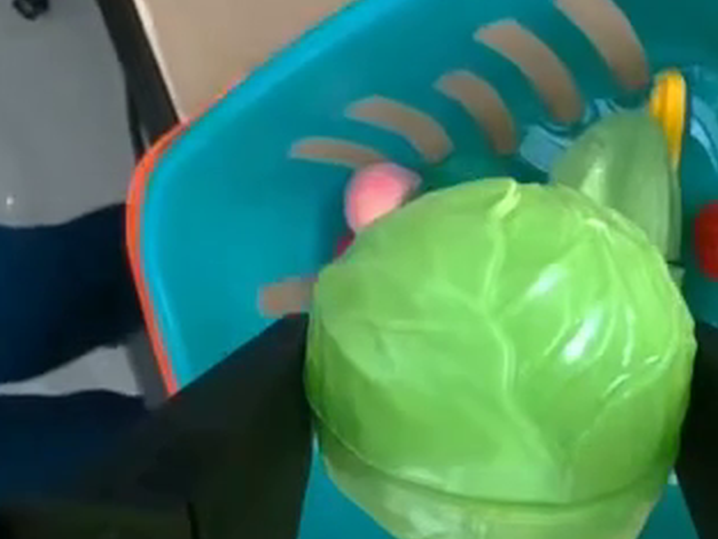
Prompt: How long would a straight line from point column 411, row 191 to point column 618, row 120 be?
(a) 173mm
(b) 88mm
(c) 23mm
(d) 45mm
Response: b

Prompt: Which lies at a shorter distance from the camera: point column 420, row 303 or point column 269, row 10?
(a) point column 269, row 10
(b) point column 420, row 303
Response: b

Prompt: How much is the distance from point column 432, row 246 to point column 269, row 10?
(a) 191mm
(b) 134mm
(c) 270mm
(d) 95mm
Response: c

Prompt: Depth to point column 352, row 177, please.
(a) 293mm
(b) 509mm
Response: a

Prompt: what depth is point column 432, row 246 at
(a) 53mm
(b) 141mm
(c) 87mm
(d) 229mm
Response: c

Prompt: Which is more close to camera, point column 409, row 51 or point column 411, row 191?
(a) point column 409, row 51
(b) point column 411, row 191
Response: a

Prompt: So how far away from us is point column 618, row 120 in this picture?
(a) 49mm
(b) 106mm
(c) 23mm
(d) 228mm
Response: d

